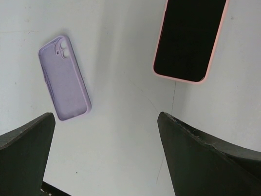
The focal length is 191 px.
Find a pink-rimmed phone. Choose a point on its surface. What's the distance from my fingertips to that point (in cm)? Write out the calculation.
Where the fingertips would meet: pixel (106, 116), depth: about 14.9 cm
Pink-rimmed phone: pixel (192, 27), depth: about 24.7 cm
Forward = object depth - fingertip depth = 24.7 - 14.9 = 9.8 cm
Right of the fingertips: about 11.3 cm
Down from the fingertips: about -10.5 cm
Total distance = sqrt(forward^2 + right^2 + down^2) = sqrt(9.8^2 + 11.3^2 + (-10.5)^2) = 18.3 cm
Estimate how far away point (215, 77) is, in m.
0.249
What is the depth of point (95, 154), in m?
0.343
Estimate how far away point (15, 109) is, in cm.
43.2
